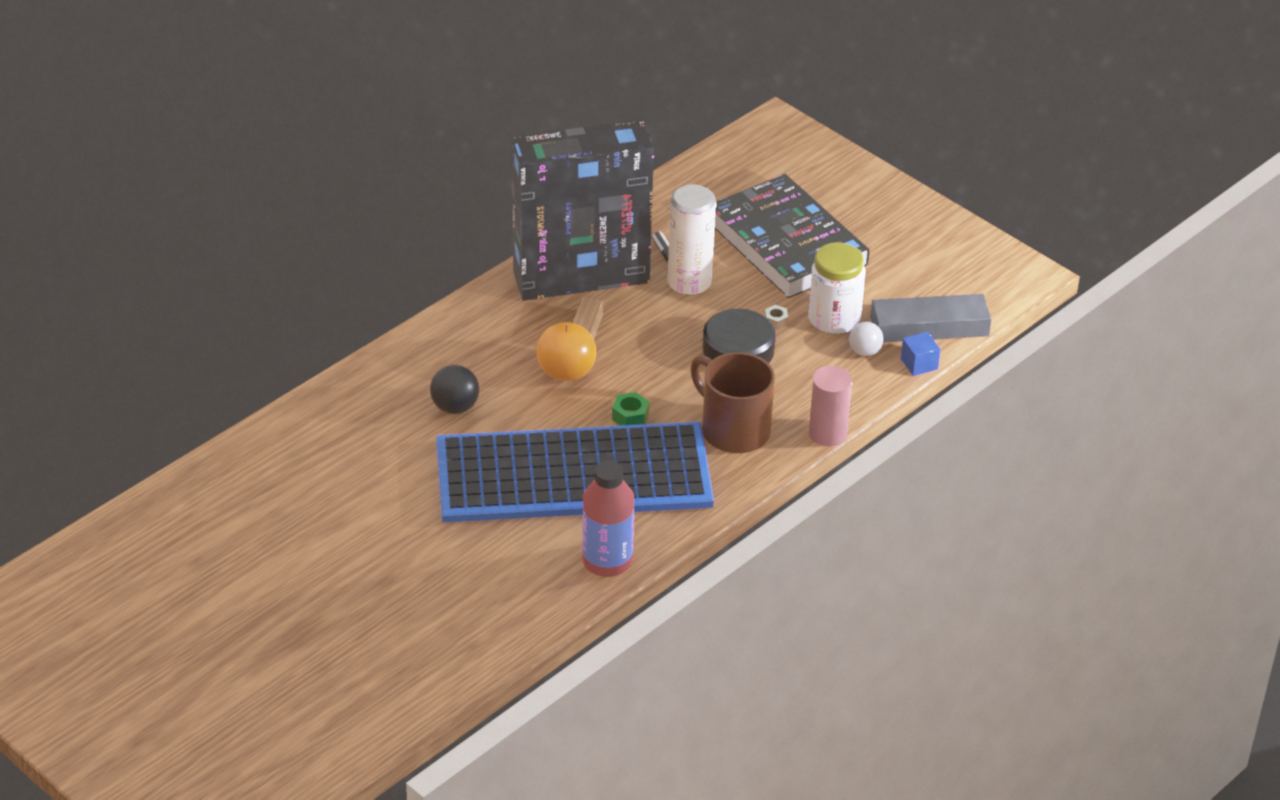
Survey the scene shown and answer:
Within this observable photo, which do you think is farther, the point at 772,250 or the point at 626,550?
the point at 772,250

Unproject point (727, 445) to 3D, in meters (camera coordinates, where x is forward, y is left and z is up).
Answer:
(3.249, -0.099, -0.052)

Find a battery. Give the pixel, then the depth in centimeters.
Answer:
(661,244), 350.6 centimeters

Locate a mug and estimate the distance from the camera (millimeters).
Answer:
[735,400], 3200 millimeters

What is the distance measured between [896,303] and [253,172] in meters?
1.536

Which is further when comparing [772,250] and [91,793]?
[772,250]

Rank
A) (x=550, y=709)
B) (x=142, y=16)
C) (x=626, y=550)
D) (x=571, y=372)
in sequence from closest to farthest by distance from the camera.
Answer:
1. (x=550, y=709)
2. (x=626, y=550)
3. (x=571, y=372)
4. (x=142, y=16)

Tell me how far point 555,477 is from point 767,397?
0.833 ft

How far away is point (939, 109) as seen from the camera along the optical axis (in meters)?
4.773

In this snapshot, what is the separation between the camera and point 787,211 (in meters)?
3.539

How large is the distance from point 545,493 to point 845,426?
13.99 inches

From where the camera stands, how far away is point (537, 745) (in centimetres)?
232.9

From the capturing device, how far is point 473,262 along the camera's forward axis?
4.455m

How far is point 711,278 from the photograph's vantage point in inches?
136.34

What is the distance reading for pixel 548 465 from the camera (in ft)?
10.543

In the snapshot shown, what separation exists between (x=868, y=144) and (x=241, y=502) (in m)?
1.804

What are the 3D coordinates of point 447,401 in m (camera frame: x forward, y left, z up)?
(3.258, 0.219, -0.002)

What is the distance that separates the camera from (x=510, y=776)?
7.620 ft

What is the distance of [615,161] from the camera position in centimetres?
333.1
